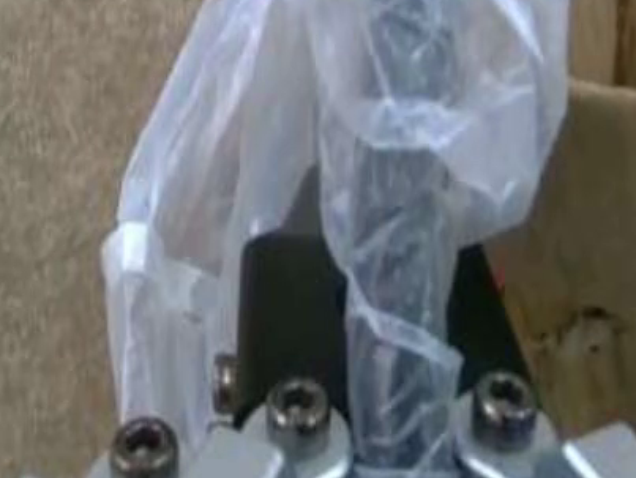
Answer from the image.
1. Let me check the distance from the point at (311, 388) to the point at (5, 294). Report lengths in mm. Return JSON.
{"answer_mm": 284}
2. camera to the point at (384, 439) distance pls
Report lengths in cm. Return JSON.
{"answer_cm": 10.5}
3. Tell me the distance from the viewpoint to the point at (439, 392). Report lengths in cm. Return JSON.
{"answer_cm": 10.5}
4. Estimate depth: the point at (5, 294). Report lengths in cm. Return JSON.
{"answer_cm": 35.0}
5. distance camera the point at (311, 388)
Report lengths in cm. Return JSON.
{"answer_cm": 10.5}
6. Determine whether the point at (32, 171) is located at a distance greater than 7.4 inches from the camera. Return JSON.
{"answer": true}
